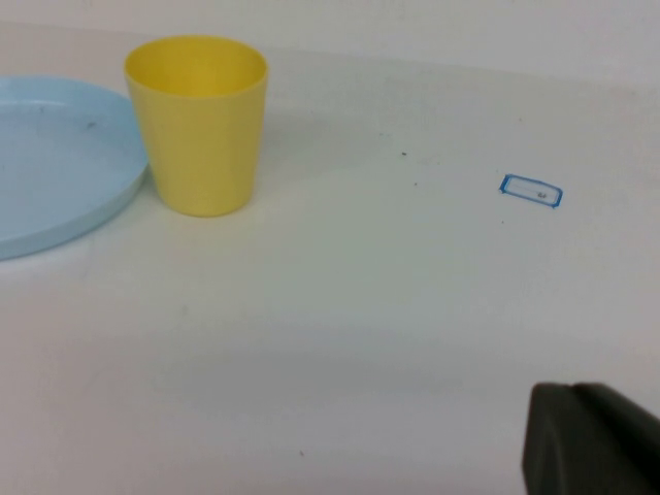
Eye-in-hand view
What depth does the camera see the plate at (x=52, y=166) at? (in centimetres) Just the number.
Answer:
40.3
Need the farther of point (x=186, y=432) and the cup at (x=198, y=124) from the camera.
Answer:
cup at (x=198, y=124)
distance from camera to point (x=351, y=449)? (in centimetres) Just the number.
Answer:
27.1
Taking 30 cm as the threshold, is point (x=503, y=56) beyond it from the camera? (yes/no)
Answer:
Yes
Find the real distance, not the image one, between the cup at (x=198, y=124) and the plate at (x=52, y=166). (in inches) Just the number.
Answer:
5.3
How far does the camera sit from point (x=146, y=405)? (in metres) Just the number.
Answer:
0.279
